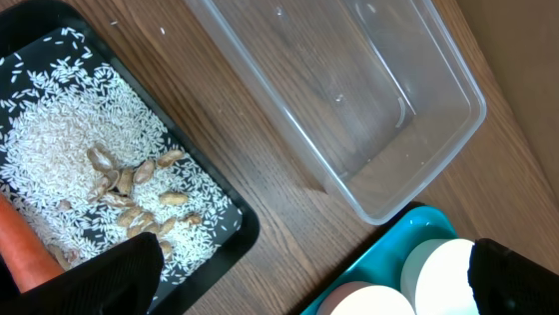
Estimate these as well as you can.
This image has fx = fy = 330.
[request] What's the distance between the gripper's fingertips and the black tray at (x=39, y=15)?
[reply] Approx. 30.6 centimetres
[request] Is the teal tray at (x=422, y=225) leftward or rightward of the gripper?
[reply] Right
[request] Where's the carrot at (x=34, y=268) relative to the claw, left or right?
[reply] Left
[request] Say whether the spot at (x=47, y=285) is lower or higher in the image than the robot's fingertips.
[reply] Lower
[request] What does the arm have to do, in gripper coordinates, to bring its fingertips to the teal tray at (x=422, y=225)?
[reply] 13.9 centimetres to the right, 21.9 centimetres down, 25.8 centimetres forward
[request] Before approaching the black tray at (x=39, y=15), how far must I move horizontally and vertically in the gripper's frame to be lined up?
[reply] 22.3 centimetres to the left, 4.5 centimetres up
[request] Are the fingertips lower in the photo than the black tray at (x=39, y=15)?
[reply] Yes
